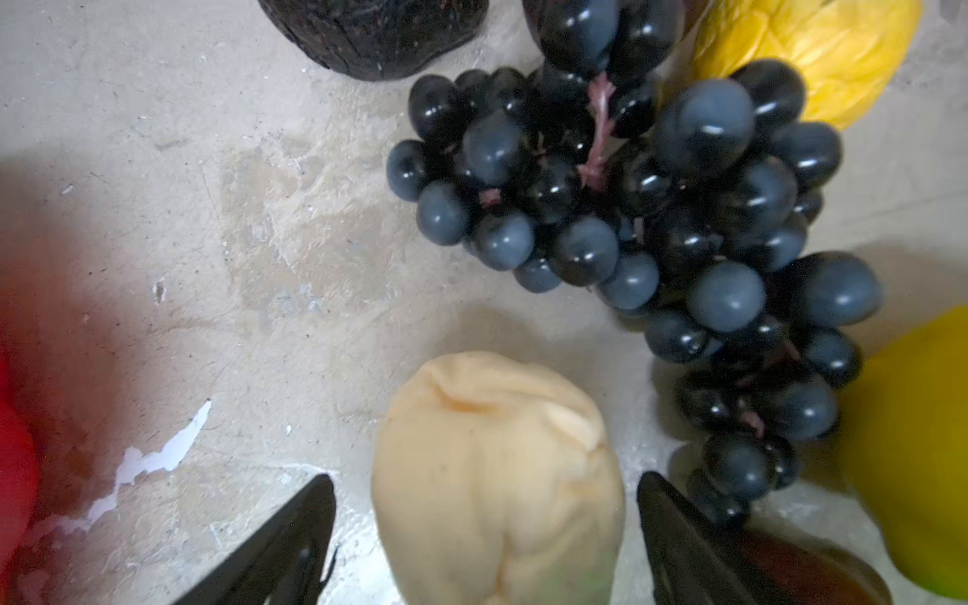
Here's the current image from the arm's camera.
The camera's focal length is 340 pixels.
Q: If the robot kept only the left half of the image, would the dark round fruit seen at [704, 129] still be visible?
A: No.
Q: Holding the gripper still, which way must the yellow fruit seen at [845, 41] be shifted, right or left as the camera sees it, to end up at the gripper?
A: Left.
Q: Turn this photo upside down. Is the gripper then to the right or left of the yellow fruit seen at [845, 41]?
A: Right.
